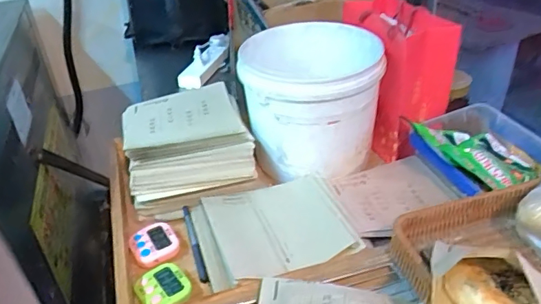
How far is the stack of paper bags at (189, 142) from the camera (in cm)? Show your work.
Edge pixels: (129, 168), (254, 139)
Actual size ≈ 20.0 cm
Apparent size = √((254 - 129)² + (168 - 139)²) = 128 px
Focal length ≈ 490 px
Distance from the camera = focal length · actual size / apparent size = 490 · 20.0 / 128 = 76.6 cm
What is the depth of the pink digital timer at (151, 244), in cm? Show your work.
Edge pixels: (133, 256), (176, 234)
Actual size ≈ 6.4 cm
Apparent size = √((176 - 133)² + (256 - 234)²) = 48 px
Distance from the camera = focal length · actual size / apparent size = 490 · 6.4 / 48 = 65.3 cm
